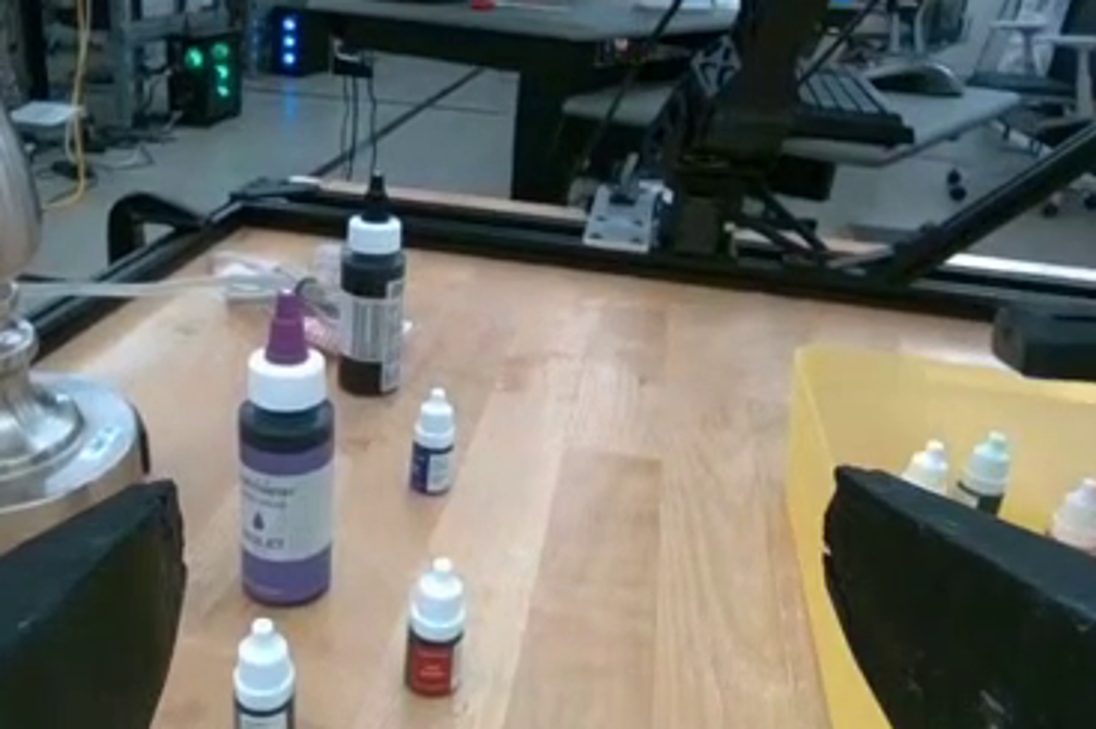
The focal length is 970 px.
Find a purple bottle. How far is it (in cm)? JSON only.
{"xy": [285, 410], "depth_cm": 33.1}
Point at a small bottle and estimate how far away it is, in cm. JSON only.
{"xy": [264, 661], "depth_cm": 28.2}
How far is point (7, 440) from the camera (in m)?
0.376
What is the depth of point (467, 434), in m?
0.492
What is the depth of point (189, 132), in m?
4.040
